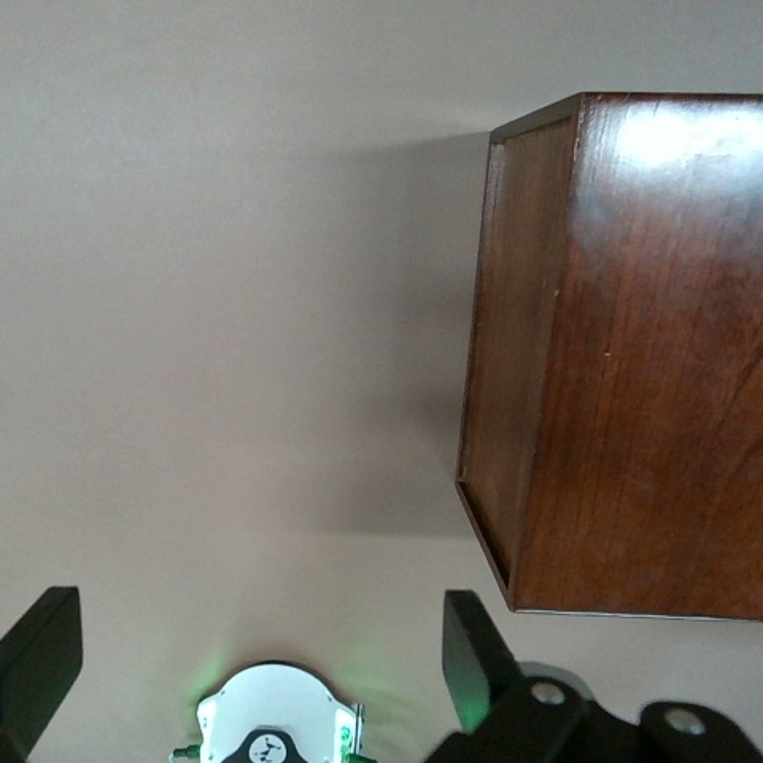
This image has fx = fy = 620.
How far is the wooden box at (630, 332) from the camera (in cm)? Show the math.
True size: about 34.4 cm
Edges: (630, 94), (630, 614)
Apparent size = 614 - 94 = 520 px
Depth = focal length * true size / apparent size = 620 * 34.4 / 520 = 41.0 cm
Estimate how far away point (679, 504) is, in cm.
41.3
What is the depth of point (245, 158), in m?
0.56
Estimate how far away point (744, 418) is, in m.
0.39
